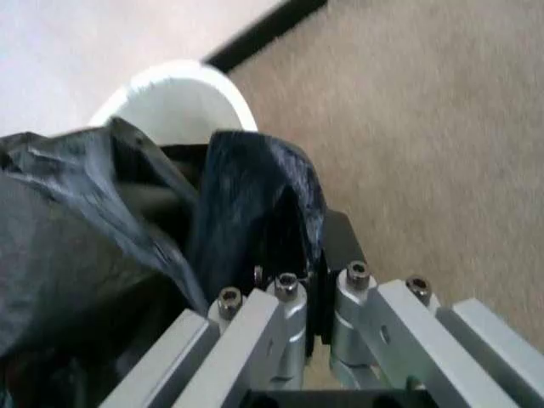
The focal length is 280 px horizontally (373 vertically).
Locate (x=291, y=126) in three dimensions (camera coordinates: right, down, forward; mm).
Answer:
(42, -112, 514)

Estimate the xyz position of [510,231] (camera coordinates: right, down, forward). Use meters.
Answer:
(0.300, 0.024, 0.340)

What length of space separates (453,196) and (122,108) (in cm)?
42.2

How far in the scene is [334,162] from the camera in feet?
1.509

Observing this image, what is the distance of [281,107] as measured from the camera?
1.756 feet

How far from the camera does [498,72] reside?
0.394m

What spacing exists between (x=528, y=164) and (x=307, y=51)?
373mm

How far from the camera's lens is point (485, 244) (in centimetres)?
34.6

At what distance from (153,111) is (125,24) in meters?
0.308

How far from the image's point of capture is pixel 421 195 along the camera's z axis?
392 millimetres

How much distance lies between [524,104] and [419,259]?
214 millimetres

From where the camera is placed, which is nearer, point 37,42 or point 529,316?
point 529,316

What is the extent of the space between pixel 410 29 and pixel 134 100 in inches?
17.52

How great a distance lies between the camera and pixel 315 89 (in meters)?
0.512

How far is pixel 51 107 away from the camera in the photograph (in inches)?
22.80

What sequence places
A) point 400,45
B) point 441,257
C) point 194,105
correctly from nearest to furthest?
point 194,105, point 441,257, point 400,45

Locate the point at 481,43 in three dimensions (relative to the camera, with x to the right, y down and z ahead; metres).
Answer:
(0.321, -0.185, 0.413)

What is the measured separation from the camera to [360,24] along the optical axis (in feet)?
1.666

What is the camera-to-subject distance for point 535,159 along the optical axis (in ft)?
1.148

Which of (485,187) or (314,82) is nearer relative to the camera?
(485,187)

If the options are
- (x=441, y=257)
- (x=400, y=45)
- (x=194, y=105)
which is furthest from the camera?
(x=400, y=45)

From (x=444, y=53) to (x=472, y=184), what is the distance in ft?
0.563

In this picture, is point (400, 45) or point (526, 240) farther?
point (400, 45)
